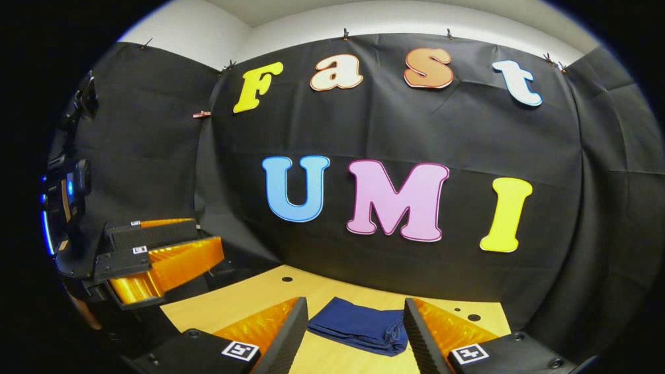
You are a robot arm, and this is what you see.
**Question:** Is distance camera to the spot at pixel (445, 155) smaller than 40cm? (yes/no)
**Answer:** No

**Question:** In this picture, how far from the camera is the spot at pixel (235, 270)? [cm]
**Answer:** Roughly 109.4cm.

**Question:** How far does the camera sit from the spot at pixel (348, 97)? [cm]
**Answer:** The camera is 79.8cm from the spot at pixel (348, 97).

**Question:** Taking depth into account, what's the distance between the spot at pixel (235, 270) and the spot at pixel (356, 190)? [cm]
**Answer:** It's about 92.6cm.

